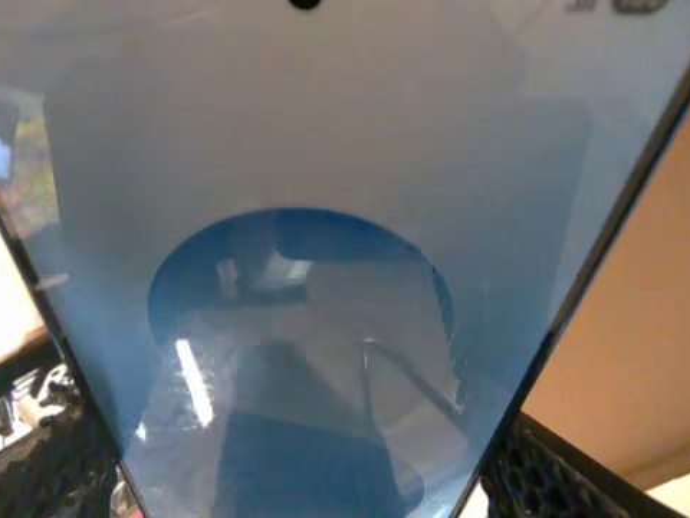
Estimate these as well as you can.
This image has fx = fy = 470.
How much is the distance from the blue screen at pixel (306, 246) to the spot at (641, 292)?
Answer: 84.6 centimeters
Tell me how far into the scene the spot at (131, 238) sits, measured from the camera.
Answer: 6.3 centimeters
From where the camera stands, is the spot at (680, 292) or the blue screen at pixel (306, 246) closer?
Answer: The blue screen at pixel (306, 246)
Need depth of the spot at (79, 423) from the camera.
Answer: 8.3 centimeters
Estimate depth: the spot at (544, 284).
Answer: 7.1 centimeters
